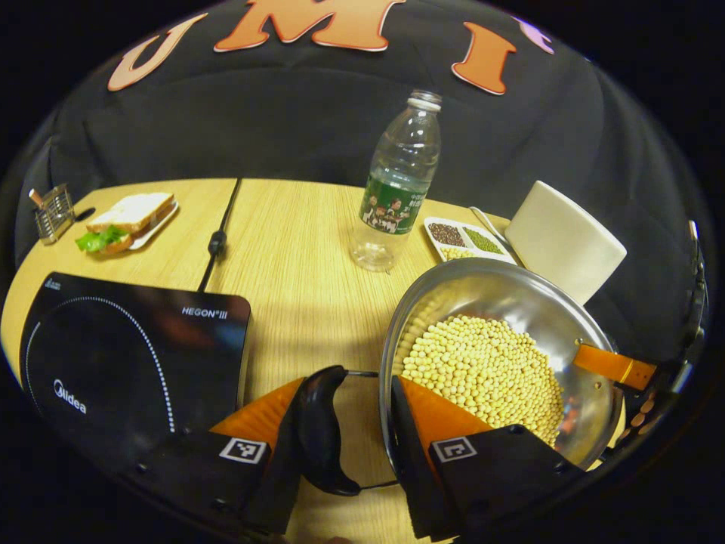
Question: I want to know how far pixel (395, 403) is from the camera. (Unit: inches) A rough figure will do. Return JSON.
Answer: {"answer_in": 4}

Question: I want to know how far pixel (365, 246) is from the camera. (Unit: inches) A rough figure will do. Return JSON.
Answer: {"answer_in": 9}

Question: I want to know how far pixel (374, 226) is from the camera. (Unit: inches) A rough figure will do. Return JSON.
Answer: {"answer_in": 8}

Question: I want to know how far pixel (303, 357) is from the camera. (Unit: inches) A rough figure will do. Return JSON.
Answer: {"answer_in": 7}

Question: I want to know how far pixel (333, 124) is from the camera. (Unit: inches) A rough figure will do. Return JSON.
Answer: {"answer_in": 15}

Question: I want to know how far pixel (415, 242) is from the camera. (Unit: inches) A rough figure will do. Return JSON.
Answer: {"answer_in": 13}

